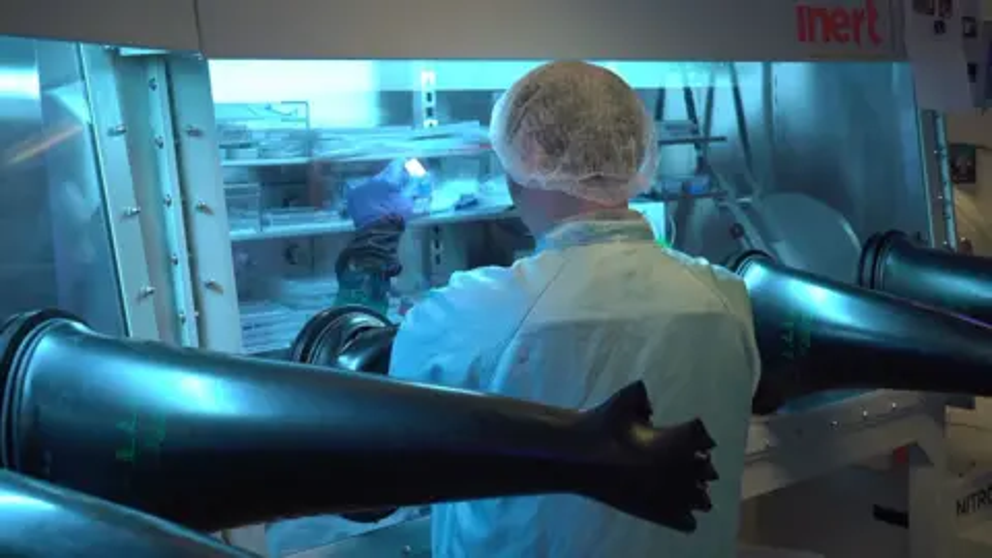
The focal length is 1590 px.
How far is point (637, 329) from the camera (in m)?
2.48
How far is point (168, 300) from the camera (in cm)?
245.5
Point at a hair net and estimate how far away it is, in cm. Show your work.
Pixel: (575, 133)
Opposite edges: (497, 106), (656, 162)
Size in the image = √((656 − 497)² + (162 − 106)²) = 169 px
Actual size ≈ 27.0 cm
Distance = focal length × actual size / size in the image = 1590 × 27.0 / 169 = 254.0 cm
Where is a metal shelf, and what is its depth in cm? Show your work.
Pixel: (350, 228)
Opposite edges: (232, 236), (515, 213)
Size in the image = √((515 − 232)² + (236 − 213)²) = 284 px
Actual size ≈ 62.0 cm
Distance = focal length × actual size / size in the image = 1590 × 62.0 / 284 = 347.1 cm
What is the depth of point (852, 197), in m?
3.94
